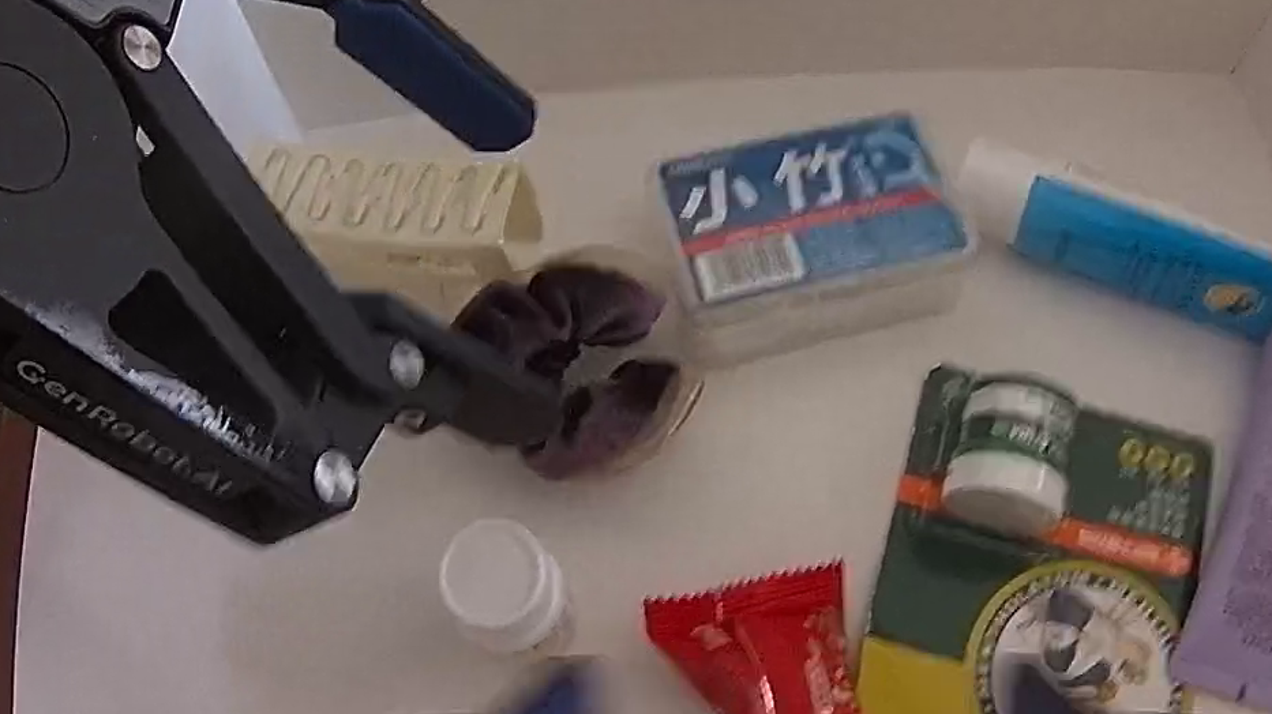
<question>State whether the blue floss case @ (x=817, y=230) lies to the right or left of the green carded balm as seen in the image.</question>
<answer>left</answer>
<question>Please state whether the brown scrunchie is down or up from the purple tube @ (x=1267, y=523) in the image frame.</question>
<answer>up</answer>
<question>From the camera's view, to reach the blue toothpaste tube @ (x=1185, y=265), which way must the cream hair clip travel horizontally?</question>
<answer>right</answer>
<question>The small white bottle is where the green carded balm has to end up. Which way does it move, left or right?</question>
<answer>left</answer>
